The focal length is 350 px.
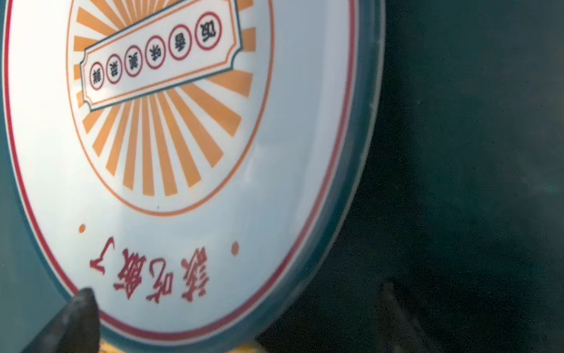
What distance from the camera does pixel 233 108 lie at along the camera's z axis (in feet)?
0.379

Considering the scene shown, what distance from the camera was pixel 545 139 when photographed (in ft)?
0.285

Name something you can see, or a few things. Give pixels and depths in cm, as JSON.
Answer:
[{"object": "sunburst plate", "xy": [178, 57], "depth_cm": 12.4}]

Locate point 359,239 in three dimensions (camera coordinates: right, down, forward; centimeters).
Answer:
(2.2, 1.6, 11.6)

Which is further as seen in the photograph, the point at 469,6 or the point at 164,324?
the point at 164,324

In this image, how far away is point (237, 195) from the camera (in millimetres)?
118

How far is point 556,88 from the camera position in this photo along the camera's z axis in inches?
3.30

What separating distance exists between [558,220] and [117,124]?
0.147 m

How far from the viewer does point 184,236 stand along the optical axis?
13.3 cm

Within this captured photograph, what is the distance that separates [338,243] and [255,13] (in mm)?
71

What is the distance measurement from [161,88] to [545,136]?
0.115 meters

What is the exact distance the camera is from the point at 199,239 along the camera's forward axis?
5.05 inches

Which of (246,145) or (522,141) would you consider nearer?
(522,141)

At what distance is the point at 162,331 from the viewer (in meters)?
0.128

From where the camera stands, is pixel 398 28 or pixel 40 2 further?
pixel 40 2

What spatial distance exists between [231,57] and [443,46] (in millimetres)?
60

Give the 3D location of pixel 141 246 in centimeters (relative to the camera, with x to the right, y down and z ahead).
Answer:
(-5.7, 2.5, 14.3)

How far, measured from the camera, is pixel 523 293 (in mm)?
99
